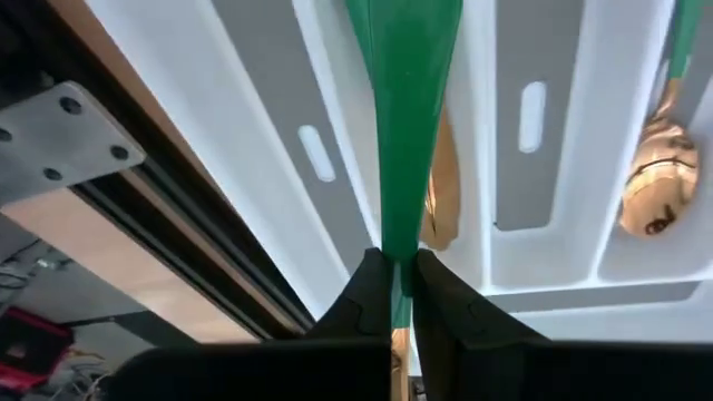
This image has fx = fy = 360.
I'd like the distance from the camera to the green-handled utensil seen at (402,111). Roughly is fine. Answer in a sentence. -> The green-handled utensil seen at (402,111) has a depth from the camera of 8 cm.
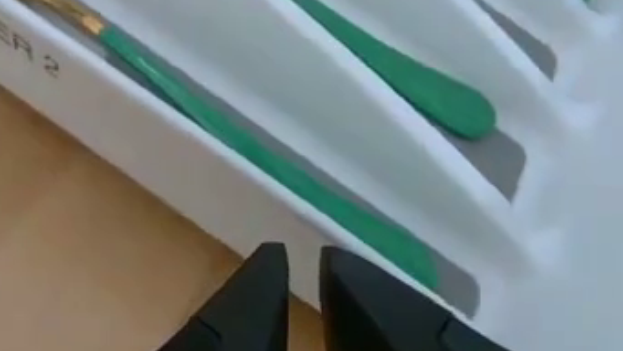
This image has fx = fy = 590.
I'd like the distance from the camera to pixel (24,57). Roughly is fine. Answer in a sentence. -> Pixel (24,57) has a depth from the camera of 13 cm.
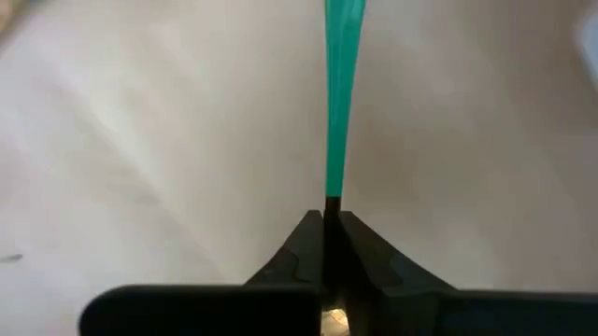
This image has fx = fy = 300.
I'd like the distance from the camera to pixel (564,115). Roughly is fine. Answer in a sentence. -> Pixel (564,115) has a depth from the camera of 10 cm.
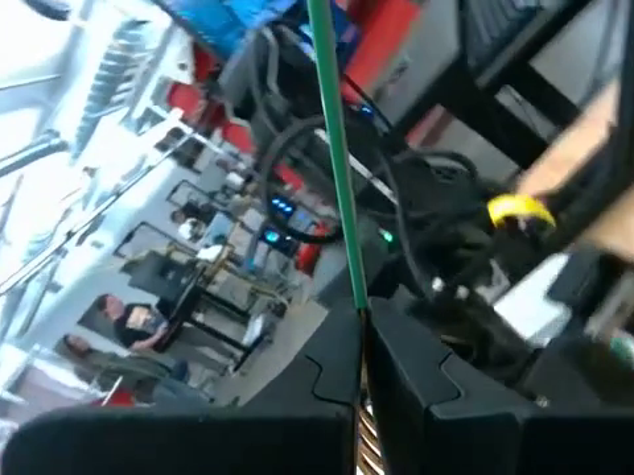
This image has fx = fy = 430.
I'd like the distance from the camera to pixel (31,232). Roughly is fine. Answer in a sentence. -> Pixel (31,232) has a depth from the camera of 423 cm.
